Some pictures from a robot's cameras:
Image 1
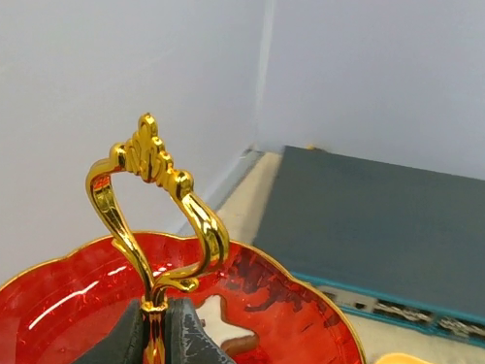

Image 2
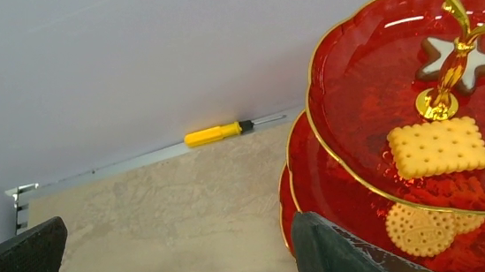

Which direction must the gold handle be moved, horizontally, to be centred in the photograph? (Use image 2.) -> Left
